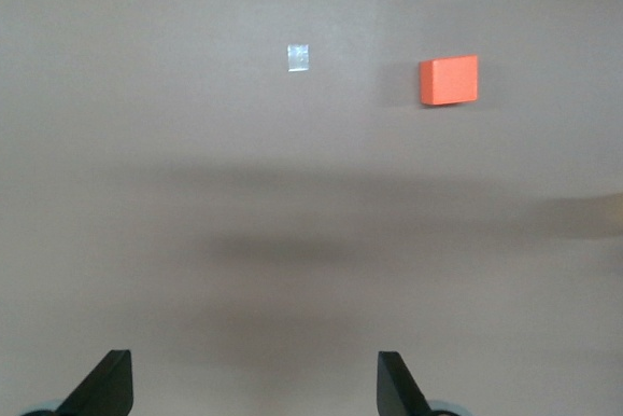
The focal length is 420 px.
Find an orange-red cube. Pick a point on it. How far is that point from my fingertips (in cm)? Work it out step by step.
Where the fingertips would meet: at (255, 360), depth ~ 16.4 cm
Orange-red cube: at (447, 79), depth ~ 46.4 cm
Ahead = object depth - fingertip depth = 46.4 - 16.4 = 30.0 cm
Right of the fingertips ~ 19.5 cm
Down from the fingertips ~ -20.0 cm
Distance = sqrt(ahead**2 + right**2 + down**2) = sqrt(30.0**2 + 19.5**2 + (-20.0)**2) = 41.0 cm
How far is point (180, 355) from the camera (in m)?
0.611
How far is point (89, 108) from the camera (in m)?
0.526
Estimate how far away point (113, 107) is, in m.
0.526
